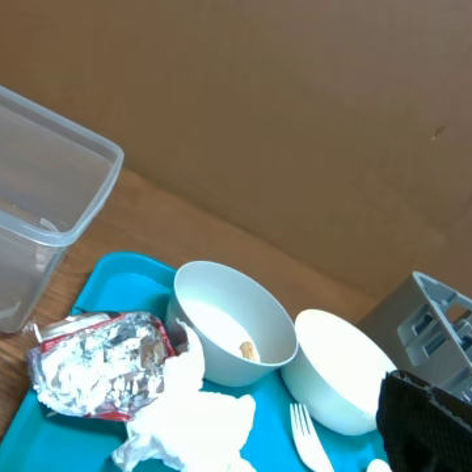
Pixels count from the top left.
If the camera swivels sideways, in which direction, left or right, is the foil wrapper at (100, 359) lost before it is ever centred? right
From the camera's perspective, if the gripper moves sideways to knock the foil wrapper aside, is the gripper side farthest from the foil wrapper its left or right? right
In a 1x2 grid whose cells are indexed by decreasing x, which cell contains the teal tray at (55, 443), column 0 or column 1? column 1
